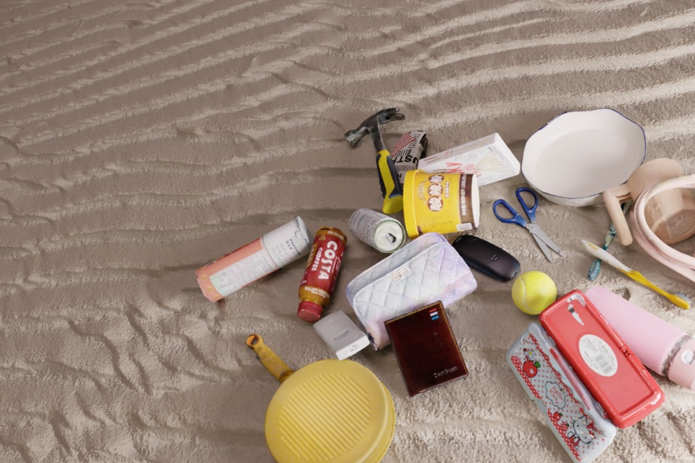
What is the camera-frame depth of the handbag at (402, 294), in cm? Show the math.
Edges: (357, 319), (460, 255)
Real span across the line of sight ~ 19.3 cm
Span in pixels = sqrt((460 - 357)**2 + (319 - 255)**2) = 121 px
Focal length ~ 730 px
Depth = focal length * real span / span in pixels = 730 * 19.3 / 121 = 116.4 cm
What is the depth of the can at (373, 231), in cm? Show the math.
Edges: (351, 215), (403, 243)
Real span across the line of sight ~ 10.1 cm
Span in pixels = sqrt((403 - 351)**2 + (243 - 215)**2) = 59 px
Depth = focal length * real span / span in pixels = 730 * 10.1 / 59 = 125.0 cm
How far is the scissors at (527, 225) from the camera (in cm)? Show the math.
Edges: (516, 190), (553, 261)
Real span across the line of sight ~ 13.2 cm
Span in pixels = sqrt((553 - 516)**2 + (261 - 190)**2) = 80 px
Depth = focal length * real span / span in pixels = 730 * 13.2 / 80 = 120.5 cm
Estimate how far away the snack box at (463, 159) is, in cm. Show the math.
Edges: (420, 170), (503, 141)
Real span across the line of sight ~ 15.1 cm
Span in pixels = sqrt((503 - 420)**2 + (170 - 141)**2) = 88 px
Depth = focal length * real span / span in pixels = 730 * 15.1 / 88 = 125.3 cm
